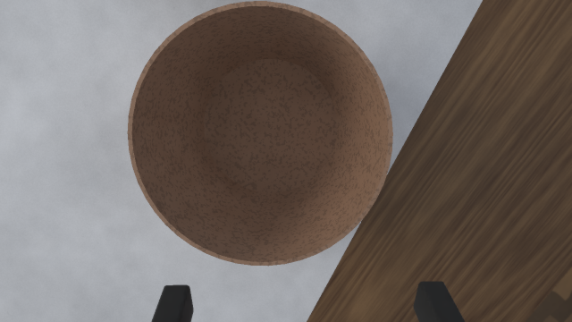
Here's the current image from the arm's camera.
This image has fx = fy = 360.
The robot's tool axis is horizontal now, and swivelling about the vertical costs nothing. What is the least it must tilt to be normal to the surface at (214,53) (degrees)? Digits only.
13

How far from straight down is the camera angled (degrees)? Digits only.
10

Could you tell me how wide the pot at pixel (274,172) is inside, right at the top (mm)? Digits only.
110

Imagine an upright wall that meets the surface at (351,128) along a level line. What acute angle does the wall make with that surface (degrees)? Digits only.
16

